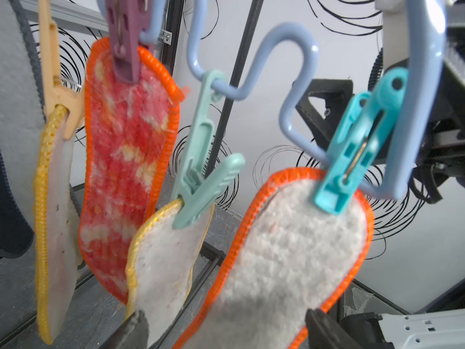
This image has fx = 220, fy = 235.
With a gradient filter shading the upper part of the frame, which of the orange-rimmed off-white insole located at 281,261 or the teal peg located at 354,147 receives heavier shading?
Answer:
the teal peg
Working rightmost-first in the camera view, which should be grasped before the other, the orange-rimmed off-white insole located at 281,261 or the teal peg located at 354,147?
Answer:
the teal peg
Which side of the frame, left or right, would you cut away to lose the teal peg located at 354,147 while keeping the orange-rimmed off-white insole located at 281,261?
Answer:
right
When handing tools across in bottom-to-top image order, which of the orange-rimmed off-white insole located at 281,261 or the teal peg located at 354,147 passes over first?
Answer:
the orange-rimmed off-white insole
